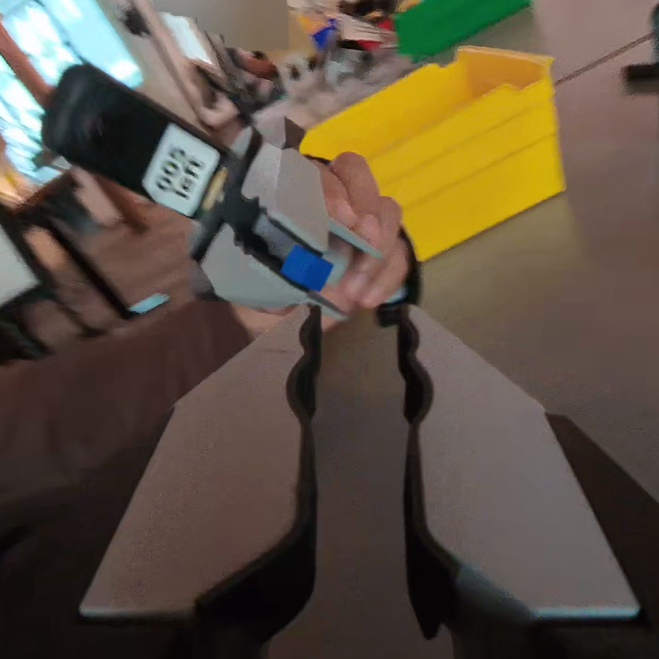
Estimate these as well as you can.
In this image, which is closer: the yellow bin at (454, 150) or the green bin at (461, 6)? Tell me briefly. Looks like the yellow bin.
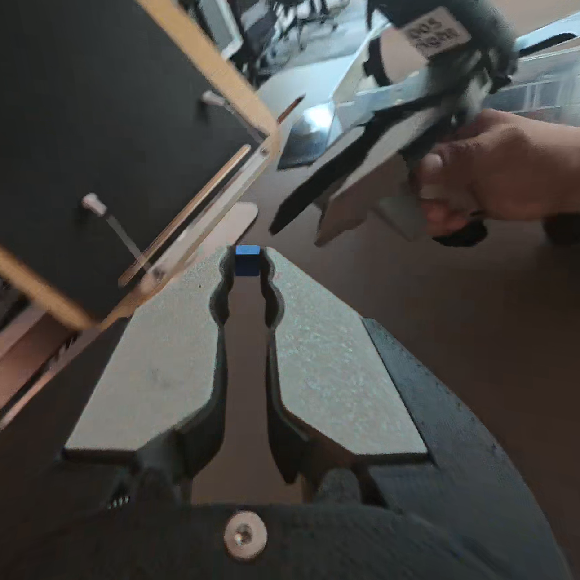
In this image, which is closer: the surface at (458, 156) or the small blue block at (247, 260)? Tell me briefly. Looks like the small blue block at (247, 260).
